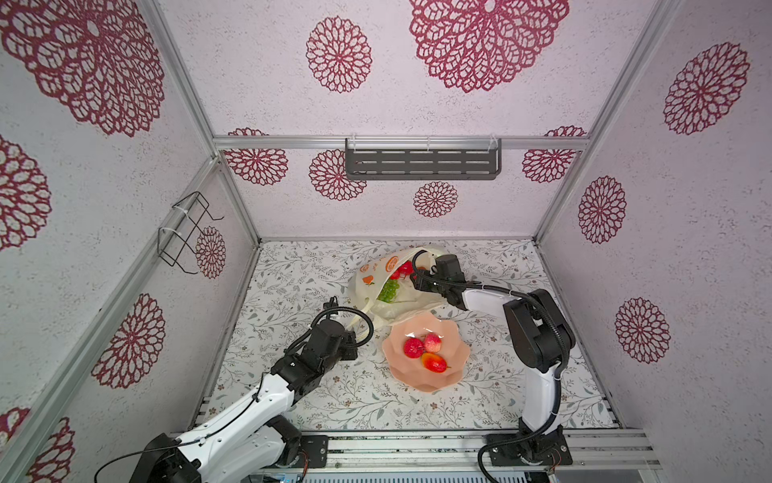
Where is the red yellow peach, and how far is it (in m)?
(433, 343), 0.885 m
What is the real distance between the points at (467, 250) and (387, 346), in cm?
54.7
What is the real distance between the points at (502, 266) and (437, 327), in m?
0.41
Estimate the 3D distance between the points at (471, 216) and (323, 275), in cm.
63.4
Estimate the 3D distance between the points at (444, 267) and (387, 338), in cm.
27.9
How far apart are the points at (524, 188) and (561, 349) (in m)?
0.79
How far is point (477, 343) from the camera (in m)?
0.95
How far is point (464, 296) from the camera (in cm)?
74.5
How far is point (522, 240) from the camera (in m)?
1.25
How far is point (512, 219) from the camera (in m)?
1.23
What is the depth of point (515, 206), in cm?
116.4
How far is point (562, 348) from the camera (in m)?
0.49
